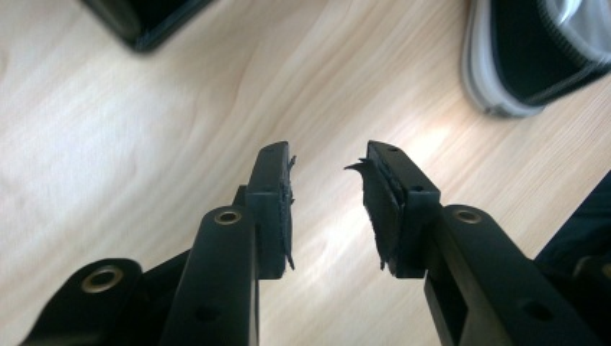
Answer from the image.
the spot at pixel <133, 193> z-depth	20.0 cm
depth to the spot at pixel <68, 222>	19.4 cm
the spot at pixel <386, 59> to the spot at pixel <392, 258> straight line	18.2 cm
